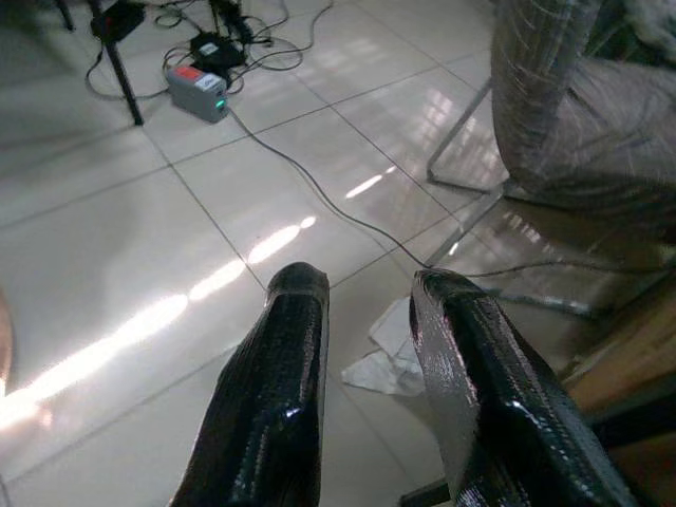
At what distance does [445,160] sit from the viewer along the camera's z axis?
1.22m

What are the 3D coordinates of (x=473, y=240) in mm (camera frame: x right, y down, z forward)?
(336, -28, 1062)

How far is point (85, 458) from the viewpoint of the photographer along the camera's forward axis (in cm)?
74.7

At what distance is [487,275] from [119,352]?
0.81 metres

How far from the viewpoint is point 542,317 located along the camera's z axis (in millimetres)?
949

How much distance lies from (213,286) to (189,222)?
183 millimetres

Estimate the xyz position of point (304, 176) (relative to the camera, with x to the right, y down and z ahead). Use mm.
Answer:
(-89, -195, 1118)

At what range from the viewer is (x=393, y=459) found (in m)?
0.80

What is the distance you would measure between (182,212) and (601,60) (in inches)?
37.66

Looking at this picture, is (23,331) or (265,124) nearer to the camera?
(23,331)

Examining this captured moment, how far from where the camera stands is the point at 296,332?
68 millimetres

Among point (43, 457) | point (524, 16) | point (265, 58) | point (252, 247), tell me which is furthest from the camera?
point (265, 58)

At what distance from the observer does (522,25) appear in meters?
0.57

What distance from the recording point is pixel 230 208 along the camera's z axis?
1.03 m

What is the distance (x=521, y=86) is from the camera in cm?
60.2

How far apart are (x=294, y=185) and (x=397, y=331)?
45.6 cm

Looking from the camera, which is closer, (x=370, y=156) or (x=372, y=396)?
(x=372, y=396)
